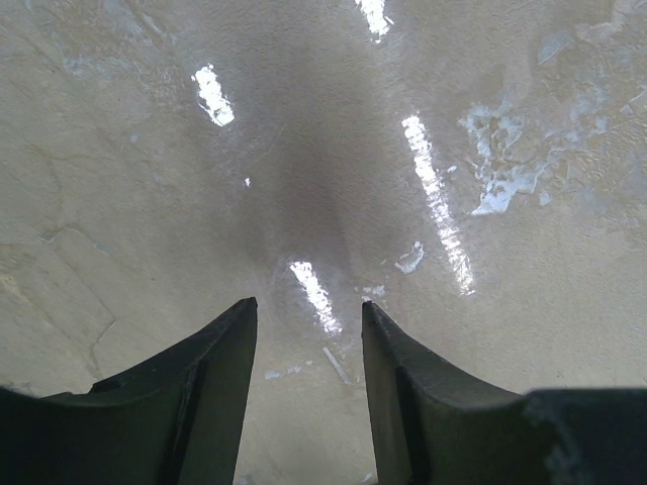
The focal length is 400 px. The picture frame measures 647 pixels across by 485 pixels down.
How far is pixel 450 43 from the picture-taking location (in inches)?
5.25

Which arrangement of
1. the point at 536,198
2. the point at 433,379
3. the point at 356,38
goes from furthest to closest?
the point at 536,198
the point at 356,38
the point at 433,379

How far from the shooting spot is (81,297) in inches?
6.81

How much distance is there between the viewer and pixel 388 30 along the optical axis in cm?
13.2

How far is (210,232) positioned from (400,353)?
0.10m

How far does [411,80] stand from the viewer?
0.14m

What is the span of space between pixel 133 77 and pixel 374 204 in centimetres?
9.9

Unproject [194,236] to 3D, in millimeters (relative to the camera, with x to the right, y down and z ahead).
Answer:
(-56, -4, 162)

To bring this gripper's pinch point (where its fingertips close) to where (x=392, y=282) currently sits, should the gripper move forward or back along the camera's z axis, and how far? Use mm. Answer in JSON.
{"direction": "forward", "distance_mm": 22}

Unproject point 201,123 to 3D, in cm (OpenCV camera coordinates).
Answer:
(-4.7, -4.5, 14.4)

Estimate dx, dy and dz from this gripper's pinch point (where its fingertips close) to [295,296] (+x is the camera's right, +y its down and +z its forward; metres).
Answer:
(-0.007, -0.002, 0.024)

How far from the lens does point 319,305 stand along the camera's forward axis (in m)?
0.17

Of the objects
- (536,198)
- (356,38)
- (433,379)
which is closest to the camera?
(433,379)

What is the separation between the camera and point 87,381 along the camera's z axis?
19.2cm

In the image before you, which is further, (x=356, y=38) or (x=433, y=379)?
(x=356, y=38)

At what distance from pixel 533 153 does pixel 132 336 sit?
18.8 centimetres

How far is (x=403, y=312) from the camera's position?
0.577ft

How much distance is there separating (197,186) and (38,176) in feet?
0.20

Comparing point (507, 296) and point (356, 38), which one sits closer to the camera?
point (356, 38)

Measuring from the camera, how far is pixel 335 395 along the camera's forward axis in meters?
0.20

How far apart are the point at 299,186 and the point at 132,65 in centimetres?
7.2

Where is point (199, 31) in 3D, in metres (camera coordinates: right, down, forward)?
(-0.044, -0.072, 0.132)

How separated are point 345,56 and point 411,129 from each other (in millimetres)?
35

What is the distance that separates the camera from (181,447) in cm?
7.1

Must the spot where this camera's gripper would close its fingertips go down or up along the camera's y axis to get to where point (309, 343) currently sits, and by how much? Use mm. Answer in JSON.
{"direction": "down", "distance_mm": 21}

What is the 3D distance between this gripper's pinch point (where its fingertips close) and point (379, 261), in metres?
0.04
